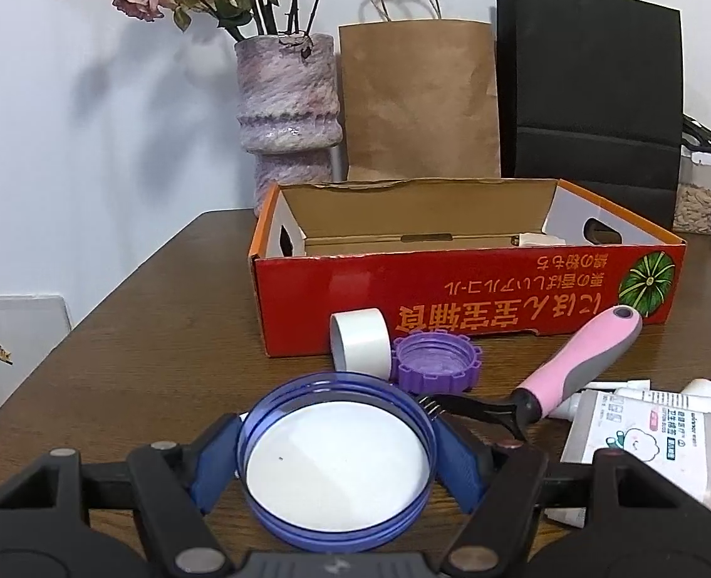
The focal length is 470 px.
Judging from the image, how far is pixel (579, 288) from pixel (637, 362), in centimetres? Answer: 6.9
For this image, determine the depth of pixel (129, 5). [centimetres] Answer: 38.5
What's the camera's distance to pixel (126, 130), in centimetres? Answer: 65.9
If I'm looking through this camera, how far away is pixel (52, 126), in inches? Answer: 25.8
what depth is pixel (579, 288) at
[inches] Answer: 11.9
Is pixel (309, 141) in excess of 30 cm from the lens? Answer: yes
